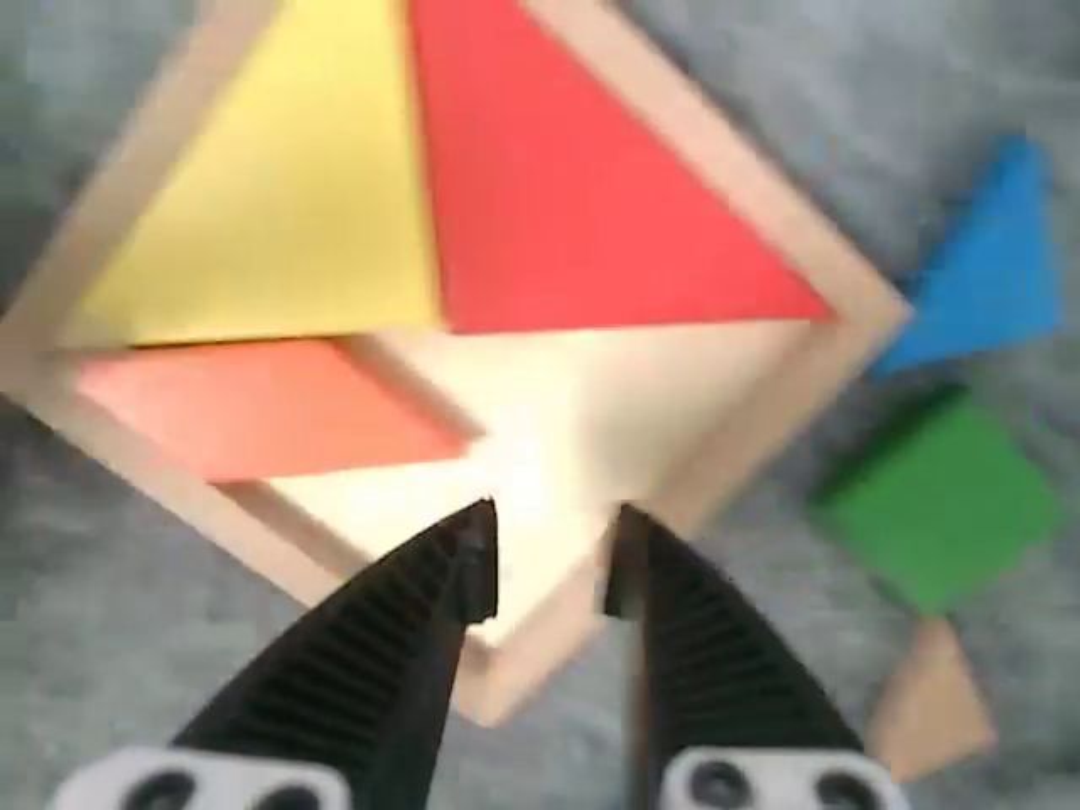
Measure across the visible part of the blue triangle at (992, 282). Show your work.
Real span ≈ 2.5 cm
Edges: (937, 246), (1055, 324)
Span in pixels = √((1055 − 937)² + (324 − 246)²) = 141 px
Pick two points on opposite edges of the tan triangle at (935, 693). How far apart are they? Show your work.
Real span ≈ 2.6 cm
Edges: (869, 723), (972, 677)
Span in pixels = √((972 − 869)² + (723 − 677)²) = 113 px
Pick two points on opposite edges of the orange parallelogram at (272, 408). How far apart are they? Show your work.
Real span ≈ 2.6 cm
Edges: (268, 342), (278, 476)
Span in pixels = √((278 − 268)² + (476 − 342)²) = 134 px
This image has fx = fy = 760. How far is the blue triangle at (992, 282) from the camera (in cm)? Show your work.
Distance = focal length × real span ÷ span in pixels = 760 × 2.5 ÷ 141 = 13.5 cm
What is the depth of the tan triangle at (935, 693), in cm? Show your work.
Distance = focal length × real span ÷ span in pixels = 760 × 2.6 ÷ 113 = 17.5 cm
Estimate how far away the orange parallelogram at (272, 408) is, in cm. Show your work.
Distance = focal length × real span ÷ span in pixels = 760 × 2.6 ÷ 134 = 14.7 cm
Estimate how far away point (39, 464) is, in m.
0.154
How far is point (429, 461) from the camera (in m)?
0.145
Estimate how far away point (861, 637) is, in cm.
16.9
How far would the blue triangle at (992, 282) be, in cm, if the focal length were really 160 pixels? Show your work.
Distance = focal length × real span ÷ span in pixels = 160 × 2.5 ÷ 141 = 2.8 cm
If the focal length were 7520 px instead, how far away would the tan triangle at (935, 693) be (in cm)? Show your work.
Distance = focal length × real span ÷ span in pixels = 7520 × 2.6 ÷ 113 = 173.0 cm
